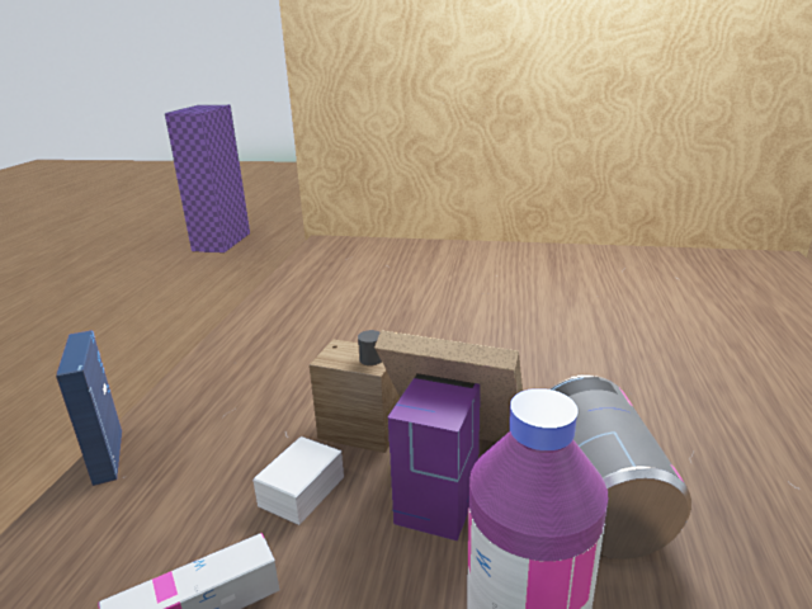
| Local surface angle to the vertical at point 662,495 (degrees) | 0° |
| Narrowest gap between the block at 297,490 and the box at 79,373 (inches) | 4.8 inches |
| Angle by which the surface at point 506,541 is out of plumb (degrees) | 0° |
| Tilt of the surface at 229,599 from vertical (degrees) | 0° |
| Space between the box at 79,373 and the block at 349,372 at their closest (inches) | 6.2 inches |
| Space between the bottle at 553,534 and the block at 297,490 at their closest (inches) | 5.1 inches |
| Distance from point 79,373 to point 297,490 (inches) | 6.9 inches |
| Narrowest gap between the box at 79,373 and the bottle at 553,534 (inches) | 11.4 inches |
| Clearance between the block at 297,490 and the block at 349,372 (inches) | 1.2 inches |
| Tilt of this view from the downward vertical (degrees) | 65° |
